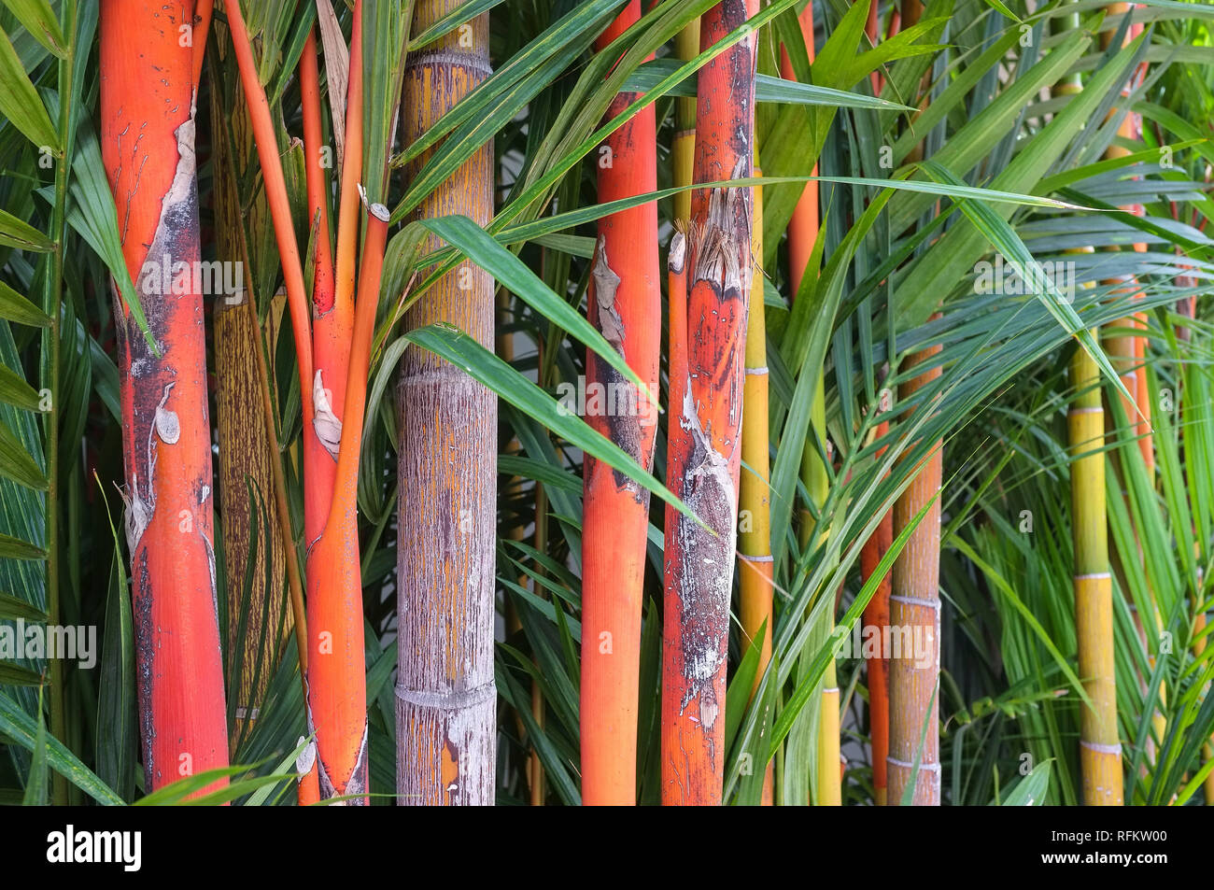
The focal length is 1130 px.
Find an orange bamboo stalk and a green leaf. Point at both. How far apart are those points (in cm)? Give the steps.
Orange bamboo stalk: at (343, 563), depth ≈ 82.1 cm
Green leaf: at (529, 289), depth ≈ 69.6 cm
Offset across the image ≈ 23.3 cm
Depth offset = 82.1 − 69.6 = 12.5 cm
Distance = √(offset across the image² + depth offset²) = √(23.3² + 12.5²) = 26.4 cm
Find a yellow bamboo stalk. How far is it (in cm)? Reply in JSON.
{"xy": [1093, 586], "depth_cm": 128.2}
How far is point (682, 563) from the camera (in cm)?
89.8
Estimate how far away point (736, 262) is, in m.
0.86
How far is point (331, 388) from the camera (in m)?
0.82
